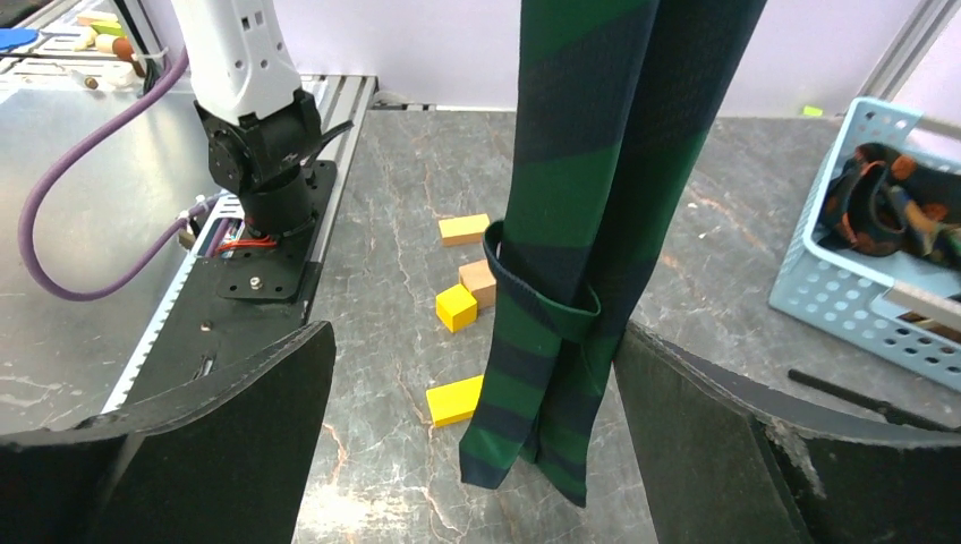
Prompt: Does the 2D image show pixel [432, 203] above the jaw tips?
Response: Yep.

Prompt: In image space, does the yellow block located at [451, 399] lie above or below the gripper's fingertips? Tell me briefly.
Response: The yellow block located at [451, 399] appears below the gripper's fingertips in the picture.

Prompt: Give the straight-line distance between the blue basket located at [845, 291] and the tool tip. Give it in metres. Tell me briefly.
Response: The blue basket located at [845, 291] lies roughly 0.373 m from the fingertips.

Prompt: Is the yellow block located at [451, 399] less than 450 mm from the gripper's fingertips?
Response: Yep

